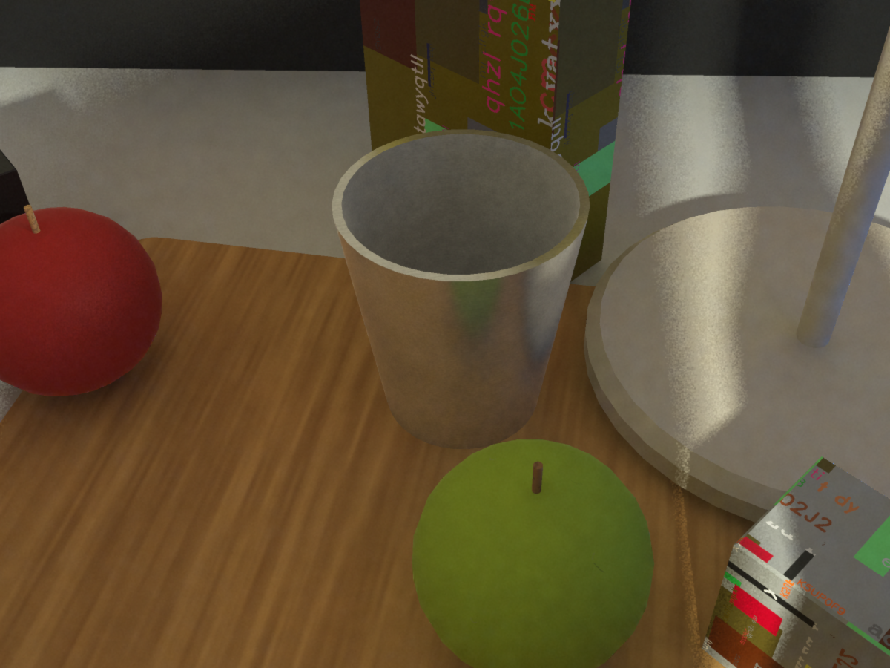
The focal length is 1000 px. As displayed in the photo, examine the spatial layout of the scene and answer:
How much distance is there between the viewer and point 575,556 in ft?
0.83

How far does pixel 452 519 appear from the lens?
26.3 cm

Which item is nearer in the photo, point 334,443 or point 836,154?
point 334,443

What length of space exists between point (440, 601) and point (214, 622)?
3.28 inches

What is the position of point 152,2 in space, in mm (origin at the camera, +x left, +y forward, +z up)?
(156, 532, 176)

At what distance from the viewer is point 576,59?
13.42 inches

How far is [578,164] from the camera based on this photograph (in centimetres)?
37.5

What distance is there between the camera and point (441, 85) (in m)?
0.38

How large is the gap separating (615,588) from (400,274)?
104mm

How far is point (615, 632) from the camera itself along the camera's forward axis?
0.849 feet

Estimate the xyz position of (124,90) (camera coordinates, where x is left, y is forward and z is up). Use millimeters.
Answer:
(174, 543, 132)

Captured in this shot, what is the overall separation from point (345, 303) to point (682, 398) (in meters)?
0.14

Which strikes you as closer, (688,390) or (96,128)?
(688,390)

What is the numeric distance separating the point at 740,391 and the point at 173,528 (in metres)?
0.20

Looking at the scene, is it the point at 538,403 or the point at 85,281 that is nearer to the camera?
the point at 85,281

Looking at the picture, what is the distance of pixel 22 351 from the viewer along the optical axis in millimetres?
335

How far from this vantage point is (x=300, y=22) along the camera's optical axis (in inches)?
21.06
